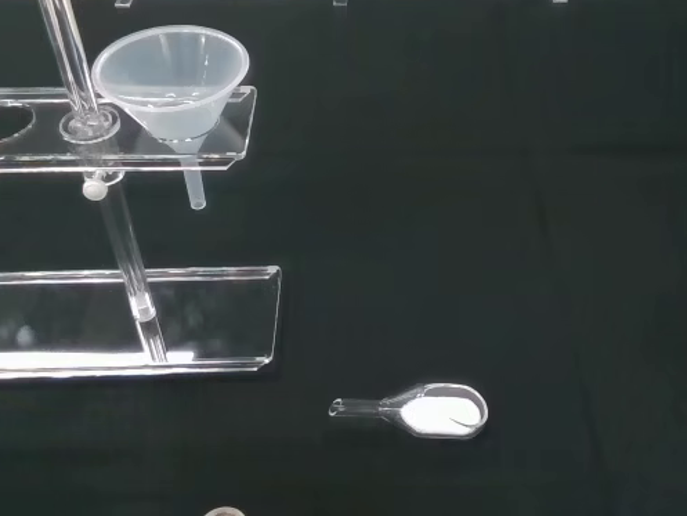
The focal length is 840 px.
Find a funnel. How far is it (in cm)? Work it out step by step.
Position in the image: (174, 76)
Endpoints: (118, 40), (225, 107)
Apparent size = sqrt((225 - 118)^2 + (107 - 40)^2) = 126 px
Actual size ≈ 8.0 cm
Depth = focal length * actual size / apparent size = 840 * 8.0 / 126 = 53.3 cm
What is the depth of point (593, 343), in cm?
62.6
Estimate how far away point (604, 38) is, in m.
0.967
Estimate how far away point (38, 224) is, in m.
0.723
